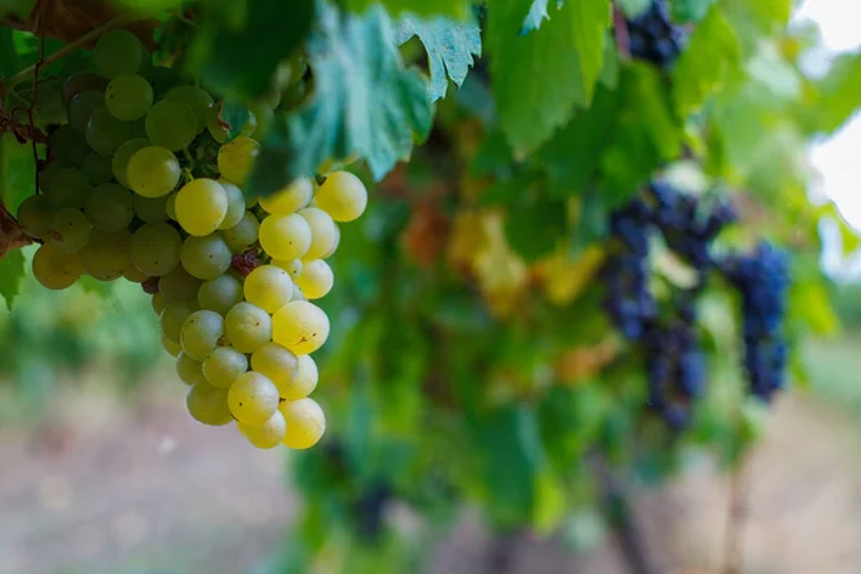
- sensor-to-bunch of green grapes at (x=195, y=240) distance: 0.383 metres
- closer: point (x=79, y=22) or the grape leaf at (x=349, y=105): The grape leaf at (x=349, y=105)
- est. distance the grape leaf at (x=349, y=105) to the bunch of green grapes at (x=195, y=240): 0.077 metres
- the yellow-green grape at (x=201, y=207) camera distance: 0.368 metres
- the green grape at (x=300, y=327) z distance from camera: 0.384 metres
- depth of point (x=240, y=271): 0.396 metres
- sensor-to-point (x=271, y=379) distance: 0.380 metres
